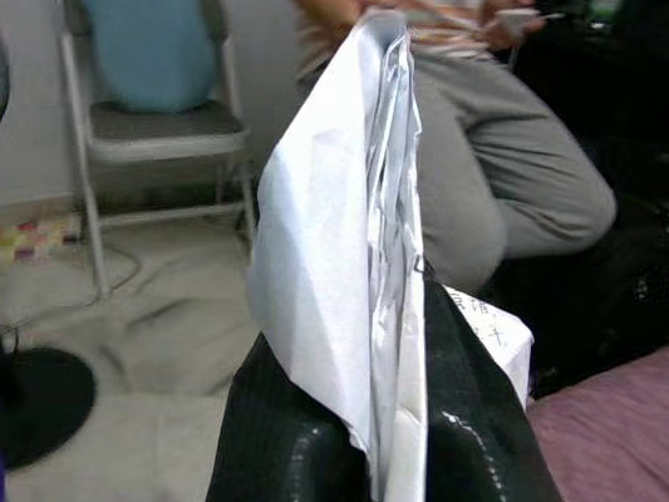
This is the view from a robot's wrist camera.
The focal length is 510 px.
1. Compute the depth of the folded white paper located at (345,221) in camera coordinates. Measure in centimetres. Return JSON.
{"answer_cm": 6.5}
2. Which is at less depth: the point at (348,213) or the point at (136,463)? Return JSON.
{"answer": "point at (348,213)"}
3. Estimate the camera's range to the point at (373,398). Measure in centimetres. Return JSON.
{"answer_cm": 6.2}
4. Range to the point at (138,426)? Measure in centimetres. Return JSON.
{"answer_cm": 96.9}
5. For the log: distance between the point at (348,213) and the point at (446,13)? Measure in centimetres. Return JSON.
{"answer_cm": 86.8}
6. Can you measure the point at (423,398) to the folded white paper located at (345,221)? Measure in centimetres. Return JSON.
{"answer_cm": 2.3}
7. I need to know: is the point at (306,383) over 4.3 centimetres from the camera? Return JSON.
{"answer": true}
